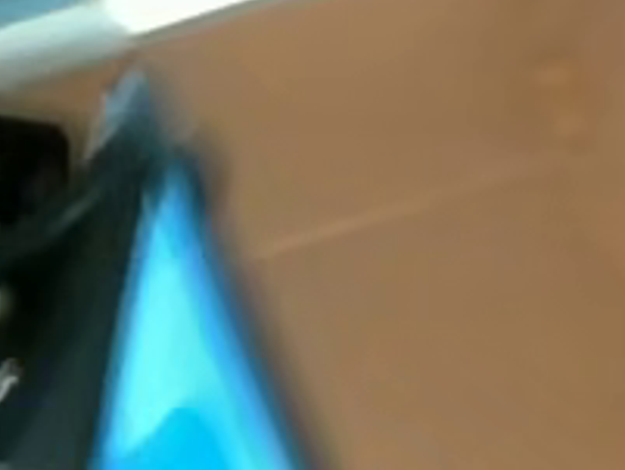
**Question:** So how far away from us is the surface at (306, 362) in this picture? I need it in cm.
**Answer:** about 88.5cm

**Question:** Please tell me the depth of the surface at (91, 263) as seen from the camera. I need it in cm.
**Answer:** about 20.2cm

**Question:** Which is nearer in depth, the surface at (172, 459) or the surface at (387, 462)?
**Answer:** the surface at (172, 459)

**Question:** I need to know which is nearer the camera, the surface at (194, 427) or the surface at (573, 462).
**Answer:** the surface at (194, 427)

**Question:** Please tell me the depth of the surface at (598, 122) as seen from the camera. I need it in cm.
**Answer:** about 83.2cm

